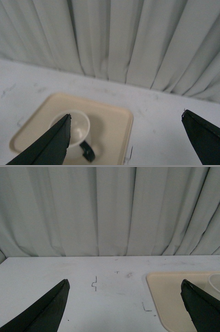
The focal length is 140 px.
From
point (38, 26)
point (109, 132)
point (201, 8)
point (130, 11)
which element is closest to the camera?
point (201, 8)

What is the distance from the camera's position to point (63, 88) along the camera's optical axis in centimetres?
55.7

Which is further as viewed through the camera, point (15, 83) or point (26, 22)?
point (15, 83)

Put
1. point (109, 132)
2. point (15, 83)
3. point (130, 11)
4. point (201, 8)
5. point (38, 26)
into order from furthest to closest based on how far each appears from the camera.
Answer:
point (15, 83), point (38, 26), point (109, 132), point (130, 11), point (201, 8)

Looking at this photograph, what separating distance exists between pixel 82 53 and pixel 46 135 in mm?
436

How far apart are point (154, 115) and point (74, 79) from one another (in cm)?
36.0

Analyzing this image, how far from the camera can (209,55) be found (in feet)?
1.24

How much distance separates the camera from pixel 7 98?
497mm

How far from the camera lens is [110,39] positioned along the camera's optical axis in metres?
0.41

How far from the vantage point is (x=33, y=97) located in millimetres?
508

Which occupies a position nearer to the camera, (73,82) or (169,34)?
(169,34)

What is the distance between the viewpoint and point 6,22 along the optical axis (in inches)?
19.13

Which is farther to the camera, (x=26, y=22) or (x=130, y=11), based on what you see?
(x=26, y=22)

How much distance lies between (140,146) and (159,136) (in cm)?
7.0

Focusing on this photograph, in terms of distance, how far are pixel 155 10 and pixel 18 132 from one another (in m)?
0.49

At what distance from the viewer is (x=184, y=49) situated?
366 millimetres

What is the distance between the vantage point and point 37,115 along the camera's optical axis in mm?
441

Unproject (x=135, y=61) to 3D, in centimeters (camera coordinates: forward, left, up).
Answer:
(44.3, -8.2, 7.4)

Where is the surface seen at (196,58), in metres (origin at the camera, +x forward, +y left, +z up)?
(0.394, -0.249, 0.075)

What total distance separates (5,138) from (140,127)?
388mm

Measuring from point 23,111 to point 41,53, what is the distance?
0.772 ft

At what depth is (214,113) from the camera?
0.47m

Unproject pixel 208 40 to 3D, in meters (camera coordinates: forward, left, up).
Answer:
(0.354, -0.256, 0.114)
